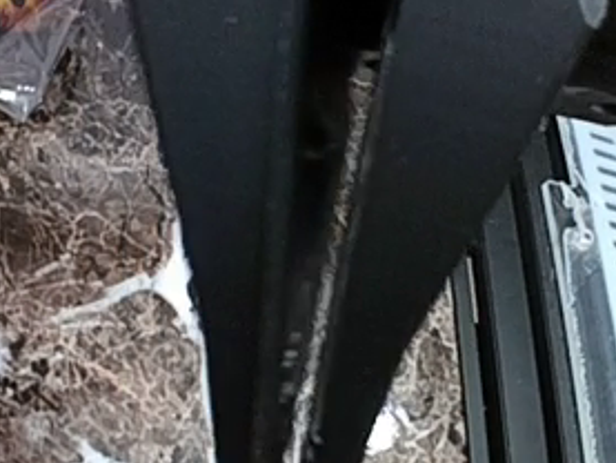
| more distant: the point at (x=245, y=96) or the point at (x=543, y=321) | The point at (x=543, y=321) |
| more distant: the point at (x=454, y=388) or the point at (x=563, y=52) | The point at (x=454, y=388) |
| more distant: the point at (x=599, y=299) or the point at (x=125, y=96) | The point at (x=599, y=299) |
| camera-to-point at (x=90, y=79) distance | 276 mm |
